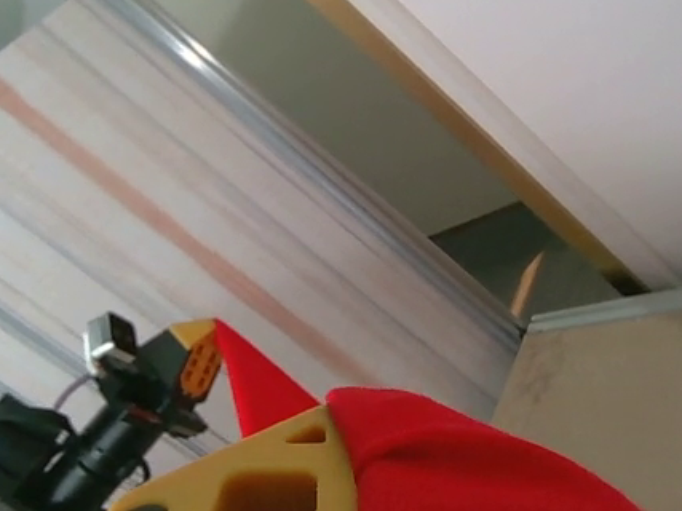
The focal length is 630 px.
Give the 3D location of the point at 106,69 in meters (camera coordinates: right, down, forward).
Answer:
(-0.350, -0.278, 0.929)

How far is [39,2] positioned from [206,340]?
355.0 cm

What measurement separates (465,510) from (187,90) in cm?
99.5

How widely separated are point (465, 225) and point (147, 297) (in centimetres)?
309.5

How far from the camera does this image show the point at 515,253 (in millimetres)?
3132

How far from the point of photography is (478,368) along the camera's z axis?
3.737 ft

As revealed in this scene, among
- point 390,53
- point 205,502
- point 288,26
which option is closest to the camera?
point 205,502

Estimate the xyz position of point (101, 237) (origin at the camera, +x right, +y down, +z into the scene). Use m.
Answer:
(-0.332, -0.027, 0.884)

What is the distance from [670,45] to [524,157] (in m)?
0.28

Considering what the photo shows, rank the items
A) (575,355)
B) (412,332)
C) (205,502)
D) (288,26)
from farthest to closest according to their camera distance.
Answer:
(288,26)
(412,332)
(575,355)
(205,502)

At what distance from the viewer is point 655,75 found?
2.320 feet

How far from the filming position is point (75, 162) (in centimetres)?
88.6

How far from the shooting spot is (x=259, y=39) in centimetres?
322.5

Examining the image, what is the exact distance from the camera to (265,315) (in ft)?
3.20

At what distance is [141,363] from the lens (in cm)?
57.6

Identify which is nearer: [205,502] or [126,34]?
[205,502]

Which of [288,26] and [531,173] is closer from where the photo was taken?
[531,173]

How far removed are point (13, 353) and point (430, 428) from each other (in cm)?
84.4

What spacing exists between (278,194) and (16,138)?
0.38m

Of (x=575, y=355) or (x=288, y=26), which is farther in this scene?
(x=288, y=26)

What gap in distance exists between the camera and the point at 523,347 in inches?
43.44

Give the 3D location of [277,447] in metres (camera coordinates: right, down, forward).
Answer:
(-0.008, 0.023, 0.078)

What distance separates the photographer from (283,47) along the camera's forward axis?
3.18 metres
